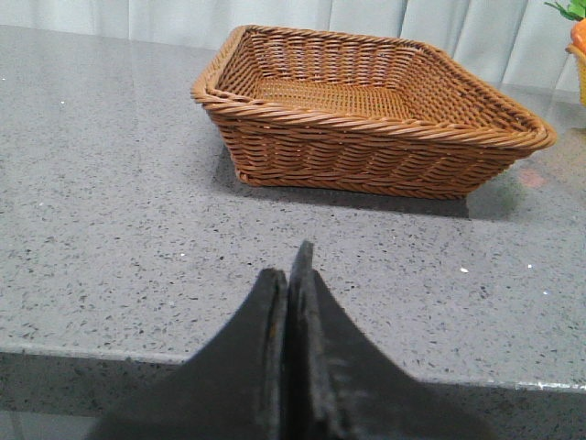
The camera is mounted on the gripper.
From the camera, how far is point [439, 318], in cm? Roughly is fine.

22

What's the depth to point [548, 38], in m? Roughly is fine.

0.73

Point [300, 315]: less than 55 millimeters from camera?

no

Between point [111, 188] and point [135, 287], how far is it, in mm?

105

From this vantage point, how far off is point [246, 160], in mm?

308

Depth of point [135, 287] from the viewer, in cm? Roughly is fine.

22

